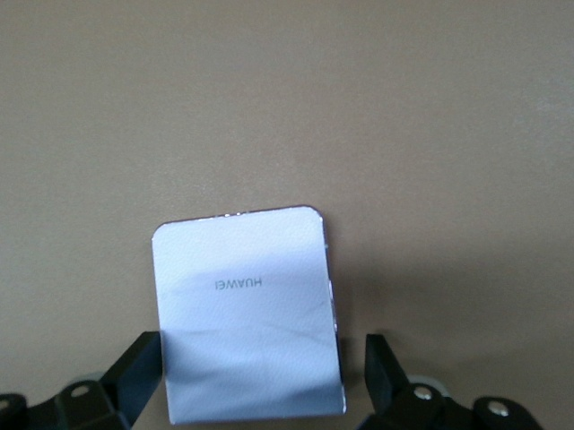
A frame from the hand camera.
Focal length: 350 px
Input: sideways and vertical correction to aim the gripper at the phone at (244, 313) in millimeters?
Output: Translate 8 millimeters to the left and 22 millimeters up.
